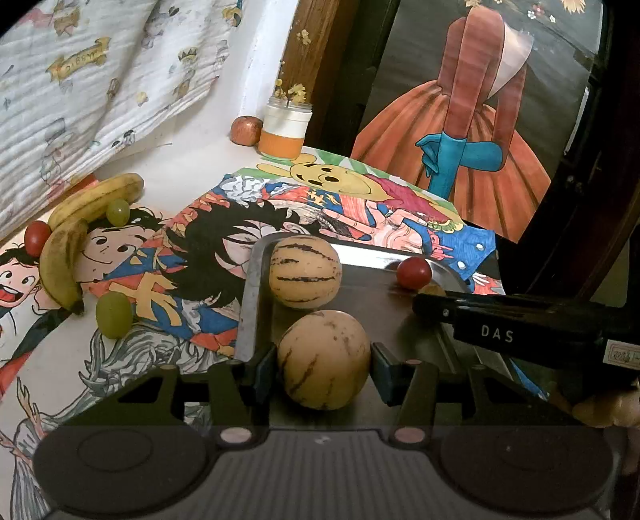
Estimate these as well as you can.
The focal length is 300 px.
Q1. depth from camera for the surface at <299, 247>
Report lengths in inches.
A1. About 7.5 in

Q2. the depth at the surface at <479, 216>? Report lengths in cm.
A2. About 79.0 cm

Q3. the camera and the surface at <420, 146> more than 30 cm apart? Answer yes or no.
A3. Yes

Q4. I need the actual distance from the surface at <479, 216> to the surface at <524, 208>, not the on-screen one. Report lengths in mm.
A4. About 161 mm

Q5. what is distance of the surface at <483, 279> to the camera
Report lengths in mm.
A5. About 317 mm

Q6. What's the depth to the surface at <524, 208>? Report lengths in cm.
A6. About 73.9 cm

